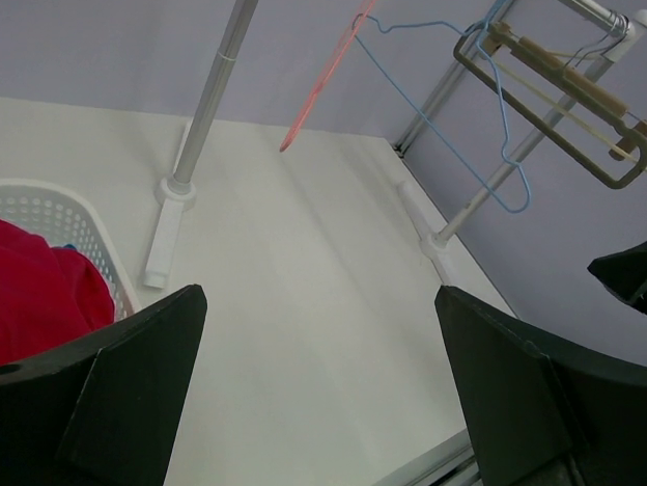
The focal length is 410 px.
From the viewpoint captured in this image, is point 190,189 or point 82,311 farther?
point 190,189

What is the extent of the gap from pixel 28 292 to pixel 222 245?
35.9cm

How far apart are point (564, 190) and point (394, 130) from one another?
1.516 ft

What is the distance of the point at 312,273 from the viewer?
668 millimetres

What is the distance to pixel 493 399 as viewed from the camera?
0.103 m

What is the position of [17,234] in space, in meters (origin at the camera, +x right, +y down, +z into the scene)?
(-0.237, -0.007, 0.311)

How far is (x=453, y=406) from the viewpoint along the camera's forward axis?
24.40 inches

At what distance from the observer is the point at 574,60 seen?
0.788 meters

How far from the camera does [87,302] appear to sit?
0.341 m

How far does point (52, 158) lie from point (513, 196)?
896 mm

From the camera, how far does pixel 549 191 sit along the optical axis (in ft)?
2.811

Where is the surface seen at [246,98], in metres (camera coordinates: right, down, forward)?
(-0.157, -0.294, 0.822)

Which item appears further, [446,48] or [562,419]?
[446,48]

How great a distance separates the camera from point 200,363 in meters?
0.493

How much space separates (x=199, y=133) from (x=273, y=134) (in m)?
0.365

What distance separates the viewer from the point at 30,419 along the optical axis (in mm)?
63

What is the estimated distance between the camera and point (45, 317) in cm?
27.0

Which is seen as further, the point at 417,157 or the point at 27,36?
the point at 417,157

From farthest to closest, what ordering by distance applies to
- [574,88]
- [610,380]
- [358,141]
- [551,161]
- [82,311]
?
[358,141], [551,161], [574,88], [82,311], [610,380]

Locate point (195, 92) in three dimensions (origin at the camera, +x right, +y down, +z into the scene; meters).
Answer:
(-0.241, -0.282, 0.761)

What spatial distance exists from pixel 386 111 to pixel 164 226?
67.7 centimetres

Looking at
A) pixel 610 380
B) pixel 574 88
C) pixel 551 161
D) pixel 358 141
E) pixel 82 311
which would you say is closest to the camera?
pixel 610 380
